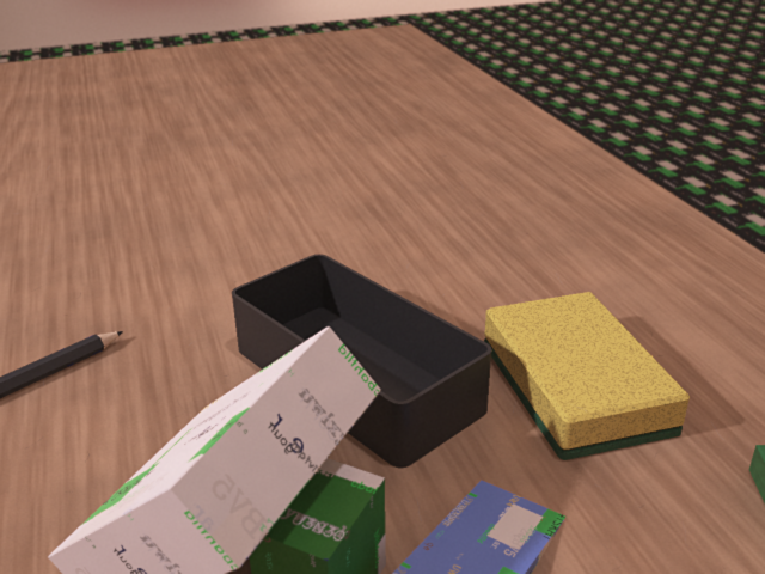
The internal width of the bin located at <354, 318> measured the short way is 6.2 cm.
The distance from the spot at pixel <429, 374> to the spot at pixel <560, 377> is 7.5 cm.
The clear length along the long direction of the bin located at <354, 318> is 13.4 cm.
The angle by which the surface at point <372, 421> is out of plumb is 0 deg.
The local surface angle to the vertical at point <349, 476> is 90 deg.
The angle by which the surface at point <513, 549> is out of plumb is 80 deg.
